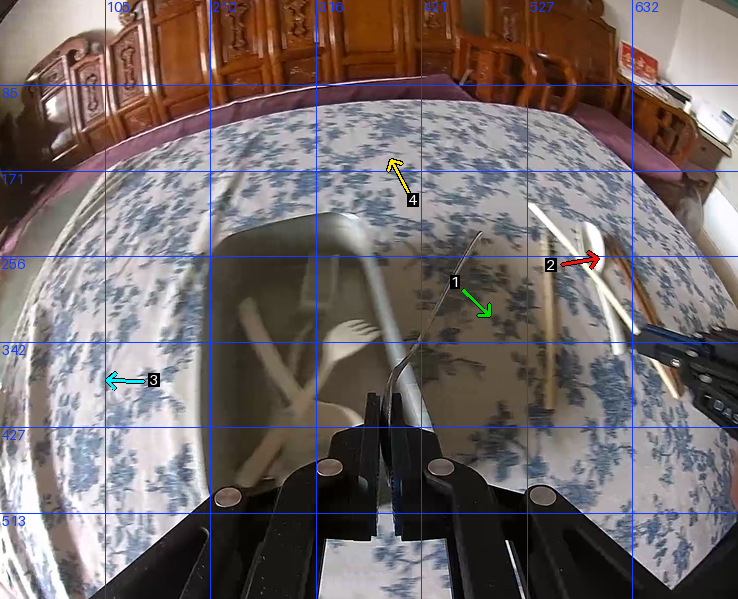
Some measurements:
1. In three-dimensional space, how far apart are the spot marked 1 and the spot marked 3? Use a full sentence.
The 3D distance between the spot marked 1 and the spot marked 3 comes to 35.0 cm.
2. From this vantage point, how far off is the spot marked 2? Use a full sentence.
The photo places the spot marked 2 at a depth of 28.8 cm.
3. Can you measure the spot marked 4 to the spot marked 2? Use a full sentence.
distance from the spot marked 4 to the spot marked 2 is roughly 28.0 cm
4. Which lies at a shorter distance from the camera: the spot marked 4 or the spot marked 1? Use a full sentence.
Depth-wise, of the spot marked 4 and the spot marked 1, the nearer is the spot marked 1.
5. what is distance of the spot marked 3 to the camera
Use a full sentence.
The spot marked 3 appears at a camera distance of 22.5 cm.
